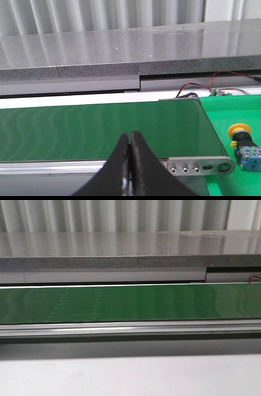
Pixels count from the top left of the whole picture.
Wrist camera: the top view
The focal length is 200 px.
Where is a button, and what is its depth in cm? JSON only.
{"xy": [243, 146], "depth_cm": 31.6}
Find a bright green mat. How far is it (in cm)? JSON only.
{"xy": [237, 114], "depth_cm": 43.6}
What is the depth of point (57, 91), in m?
0.610
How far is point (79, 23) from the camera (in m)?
0.996
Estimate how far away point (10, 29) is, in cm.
104.7
